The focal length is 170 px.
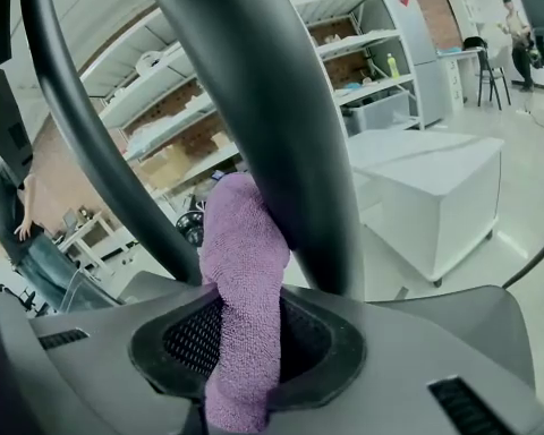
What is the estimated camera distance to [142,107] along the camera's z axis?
1.316 metres

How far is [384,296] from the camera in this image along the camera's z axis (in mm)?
626

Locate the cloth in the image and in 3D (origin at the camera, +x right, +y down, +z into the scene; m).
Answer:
(243, 247), at (-0.016, 0.017, 0.097)

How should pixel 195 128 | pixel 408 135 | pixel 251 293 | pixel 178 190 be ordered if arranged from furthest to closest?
pixel 178 190
pixel 195 128
pixel 408 135
pixel 251 293

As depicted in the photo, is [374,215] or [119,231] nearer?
[374,215]

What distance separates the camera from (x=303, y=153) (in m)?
0.078

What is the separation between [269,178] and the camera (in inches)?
3.63

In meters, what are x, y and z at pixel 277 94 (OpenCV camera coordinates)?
(0.003, -0.052, 0.062)

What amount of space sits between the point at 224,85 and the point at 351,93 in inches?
61.45

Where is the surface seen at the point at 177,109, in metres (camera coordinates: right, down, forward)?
(-1.029, -1.185, 1.493)

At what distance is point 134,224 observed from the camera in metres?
0.167

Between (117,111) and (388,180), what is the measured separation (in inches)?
78.56

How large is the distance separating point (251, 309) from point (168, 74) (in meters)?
1.746

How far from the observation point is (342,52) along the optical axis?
1341mm

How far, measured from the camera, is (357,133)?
55.58 inches

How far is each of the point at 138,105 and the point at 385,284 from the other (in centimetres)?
238.9

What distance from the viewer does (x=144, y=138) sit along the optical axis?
1068 millimetres

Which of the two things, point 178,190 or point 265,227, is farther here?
point 178,190

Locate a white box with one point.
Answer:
[434,185]
